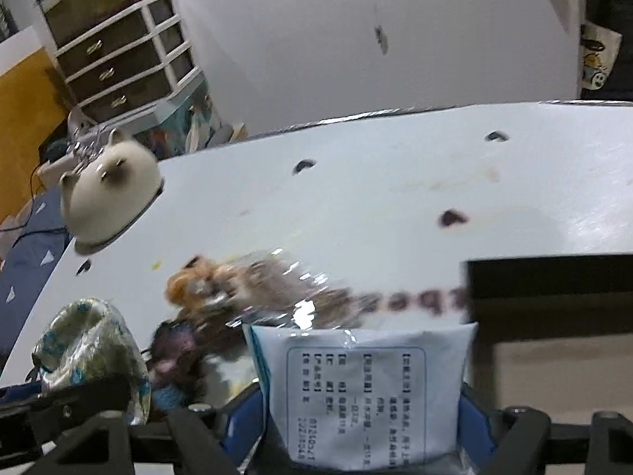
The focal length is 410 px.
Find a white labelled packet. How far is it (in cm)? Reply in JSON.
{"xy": [359, 391], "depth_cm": 12.5}
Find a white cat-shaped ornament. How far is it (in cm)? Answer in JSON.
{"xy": [107, 188], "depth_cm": 48.6}
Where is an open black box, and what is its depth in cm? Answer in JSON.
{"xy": [601, 276], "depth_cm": 26.4}
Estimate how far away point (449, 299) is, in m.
0.34
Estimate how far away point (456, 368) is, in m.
0.12
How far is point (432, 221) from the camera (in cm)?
40.7
